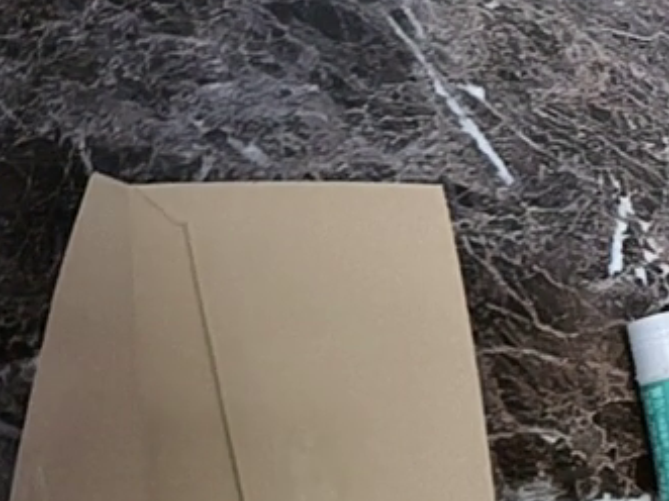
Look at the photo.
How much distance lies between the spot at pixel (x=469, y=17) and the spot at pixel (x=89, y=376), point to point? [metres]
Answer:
0.219 m
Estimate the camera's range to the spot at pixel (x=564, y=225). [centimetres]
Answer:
26.4 cm
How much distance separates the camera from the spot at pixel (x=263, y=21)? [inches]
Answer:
10.2 in
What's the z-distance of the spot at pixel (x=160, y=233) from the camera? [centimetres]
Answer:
21.4 cm
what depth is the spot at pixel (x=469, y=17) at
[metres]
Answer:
0.292 m
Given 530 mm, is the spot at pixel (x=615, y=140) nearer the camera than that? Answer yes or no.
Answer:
yes
